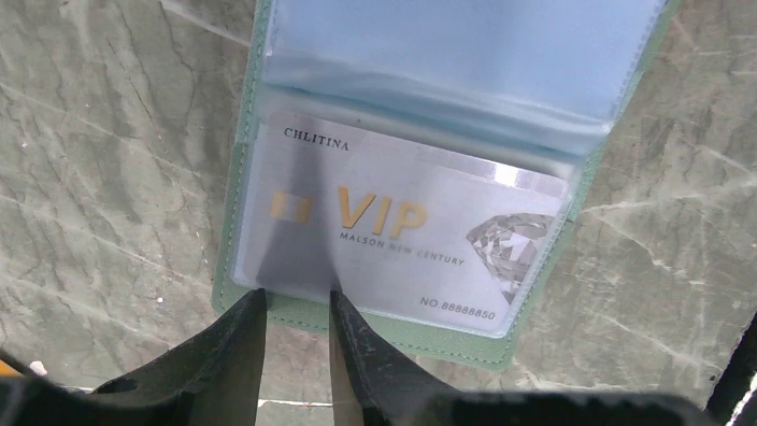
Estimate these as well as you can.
**how far apart the silvery-white card near (401, 222) and the small grey-green folding card holder near (436, 94)**
37 millimetres

**Distance of the silvery-white card near (401, 222) from the lens?**
136 millimetres

**Next: overall length of the silvery-white card near (401, 222).**
92 millimetres

